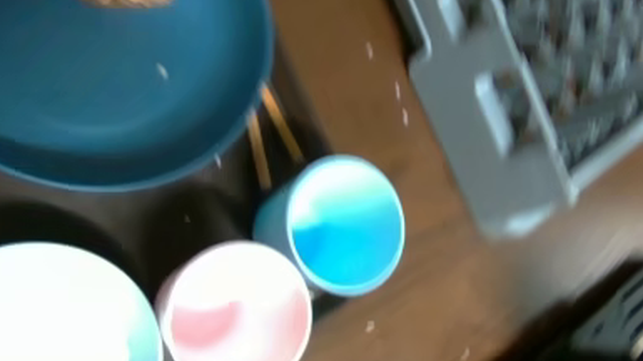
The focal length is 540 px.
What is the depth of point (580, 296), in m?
0.542
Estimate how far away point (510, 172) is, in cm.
42.1
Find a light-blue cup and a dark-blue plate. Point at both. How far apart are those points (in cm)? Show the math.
Light-blue cup: at (329, 219), depth ≈ 35.3 cm
Dark-blue plate: at (89, 96), depth ≈ 32.2 cm
Offset in the image plane ≈ 16.1 cm
Depth offset = 35.3 - 32.2 = 3.1 cm
Total distance = √(offset in the image plane² + depth offset²) = √(16.1² + 3.1²) = 16.4 cm
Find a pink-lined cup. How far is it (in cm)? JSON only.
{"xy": [232, 306], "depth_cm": 33.2}
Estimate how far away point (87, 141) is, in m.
0.319
